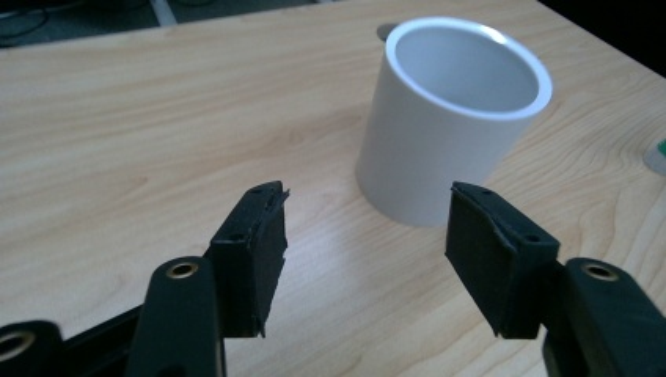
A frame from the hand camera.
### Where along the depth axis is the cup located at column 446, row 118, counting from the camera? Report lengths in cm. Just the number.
15.3

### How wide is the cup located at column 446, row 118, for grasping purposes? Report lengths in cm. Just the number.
8.0

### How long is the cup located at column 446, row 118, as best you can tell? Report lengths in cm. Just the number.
12.2

